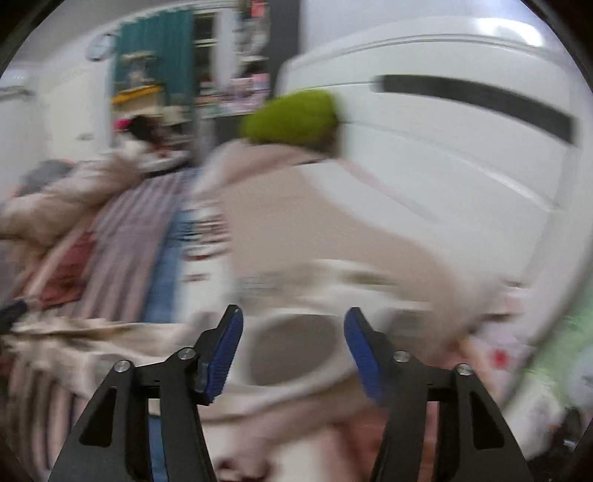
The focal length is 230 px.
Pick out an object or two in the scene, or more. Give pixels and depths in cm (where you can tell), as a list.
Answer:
- headboard (445, 156): 35.3 cm
- green toy (293, 119): 61.4 cm
- pants (297, 356)

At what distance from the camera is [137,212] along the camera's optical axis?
0.723 metres

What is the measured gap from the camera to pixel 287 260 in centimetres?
35.7

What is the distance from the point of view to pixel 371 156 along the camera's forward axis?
569mm

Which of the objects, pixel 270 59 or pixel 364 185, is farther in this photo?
pixel 270 59

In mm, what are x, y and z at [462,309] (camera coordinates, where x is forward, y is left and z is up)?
(231, -226, -76)

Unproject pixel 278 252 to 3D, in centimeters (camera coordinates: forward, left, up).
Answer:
(38.2, 2.1, -0.1)

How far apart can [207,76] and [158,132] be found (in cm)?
120.2

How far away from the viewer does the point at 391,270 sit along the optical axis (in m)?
0.280

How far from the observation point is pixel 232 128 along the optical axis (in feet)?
3.994

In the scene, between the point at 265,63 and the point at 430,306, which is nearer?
the point at 430,306

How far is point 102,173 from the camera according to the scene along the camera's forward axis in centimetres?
75.8

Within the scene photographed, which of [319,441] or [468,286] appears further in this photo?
[468,286]

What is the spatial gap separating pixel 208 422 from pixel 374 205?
1.597ft

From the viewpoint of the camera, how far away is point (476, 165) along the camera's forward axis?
290mm

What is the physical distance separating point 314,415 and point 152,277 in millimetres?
425

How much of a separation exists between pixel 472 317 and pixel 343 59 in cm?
82.9

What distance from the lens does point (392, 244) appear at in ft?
1.070
